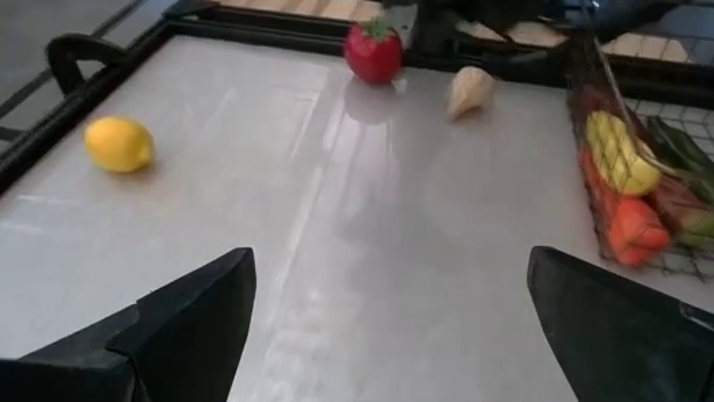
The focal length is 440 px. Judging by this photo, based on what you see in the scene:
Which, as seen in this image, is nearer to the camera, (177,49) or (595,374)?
(595,374)

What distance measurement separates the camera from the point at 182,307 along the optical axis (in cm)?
7.3

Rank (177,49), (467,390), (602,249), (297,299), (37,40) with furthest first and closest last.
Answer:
(37,40) → (177,49) → (602,249) → (297,299) → (467,390)

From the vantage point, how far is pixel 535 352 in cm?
31.2

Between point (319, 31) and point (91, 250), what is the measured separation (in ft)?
1.349

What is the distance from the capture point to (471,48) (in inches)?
22.57

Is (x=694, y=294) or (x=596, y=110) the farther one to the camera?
(x=596, y=110)

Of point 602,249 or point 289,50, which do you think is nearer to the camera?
point 602,249

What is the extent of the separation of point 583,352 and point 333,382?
234 mm

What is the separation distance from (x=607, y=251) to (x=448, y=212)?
135 mm

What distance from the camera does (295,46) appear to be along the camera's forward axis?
586 mm

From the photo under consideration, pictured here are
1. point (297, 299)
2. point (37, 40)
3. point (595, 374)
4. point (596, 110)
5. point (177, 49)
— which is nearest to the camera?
point (595, 374)

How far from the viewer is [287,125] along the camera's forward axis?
477mm

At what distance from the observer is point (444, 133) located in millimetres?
477

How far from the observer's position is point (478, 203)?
16.08 inches

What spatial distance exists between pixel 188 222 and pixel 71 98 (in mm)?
231

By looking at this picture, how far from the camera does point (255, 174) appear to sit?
42.4cm

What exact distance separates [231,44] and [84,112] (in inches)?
8.25

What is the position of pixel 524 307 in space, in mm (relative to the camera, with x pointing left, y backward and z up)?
(-127, -336, -81)

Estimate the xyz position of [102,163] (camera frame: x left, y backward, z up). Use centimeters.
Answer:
(23.5, -40.0, 3.5)

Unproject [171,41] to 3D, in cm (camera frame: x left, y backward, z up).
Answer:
(25.5, -59.4, 22.0)

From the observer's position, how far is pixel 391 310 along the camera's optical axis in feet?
1.085

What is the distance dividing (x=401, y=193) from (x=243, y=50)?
0.323 metres
